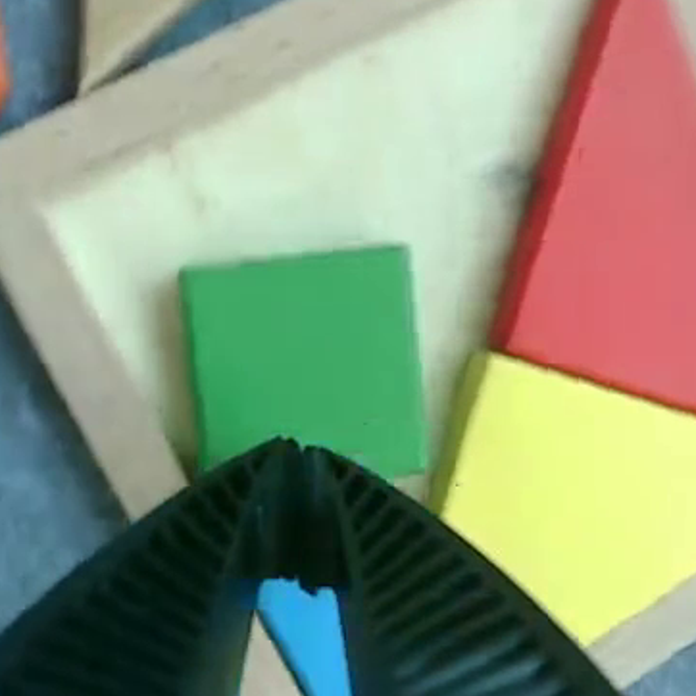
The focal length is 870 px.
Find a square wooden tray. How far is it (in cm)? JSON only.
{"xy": [297, 24], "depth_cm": 13.2}
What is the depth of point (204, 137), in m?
0.135
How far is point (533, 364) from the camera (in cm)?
13.9
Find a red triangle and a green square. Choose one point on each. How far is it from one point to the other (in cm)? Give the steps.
Red triangle: at (658, 273), depth ≈ 14.2 cm
Green square: at (304, 350), depth ≈ 13.1 cm
Difference in the image plane ≈ 5.9 cm
Depth difference = 14.2 - 13.1 = 1.1 cm
Total distance = √(difference in the image plane² + depth difference²) = √(5.9² + 1.1²) = 6.0 cm
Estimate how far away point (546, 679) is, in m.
0.082
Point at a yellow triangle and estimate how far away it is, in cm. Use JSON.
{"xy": [623, 502], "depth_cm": 14.1}
